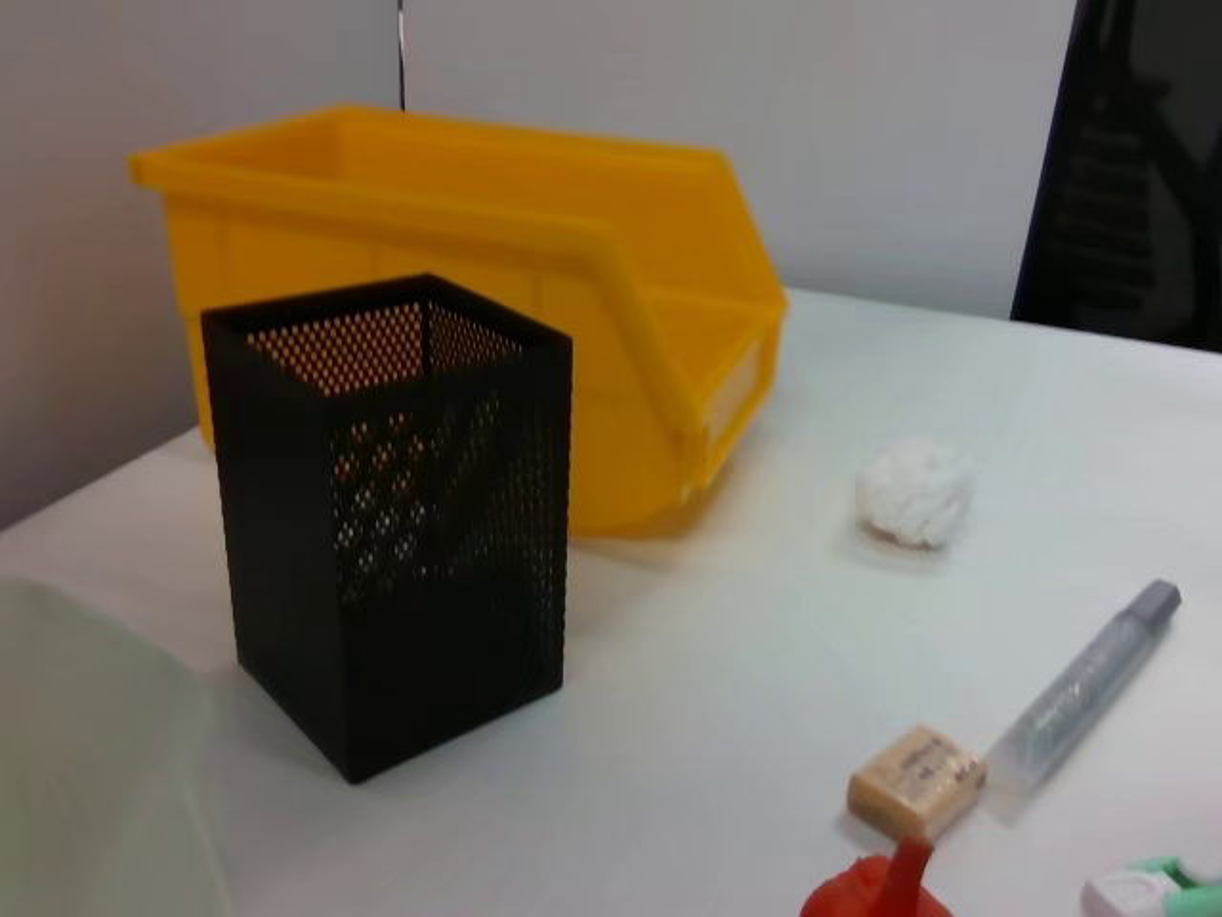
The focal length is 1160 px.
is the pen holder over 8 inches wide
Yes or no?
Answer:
No
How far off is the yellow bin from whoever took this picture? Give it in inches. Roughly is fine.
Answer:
Around 15 inches
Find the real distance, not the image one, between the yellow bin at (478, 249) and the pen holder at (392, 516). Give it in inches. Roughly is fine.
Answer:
Around 5 inches
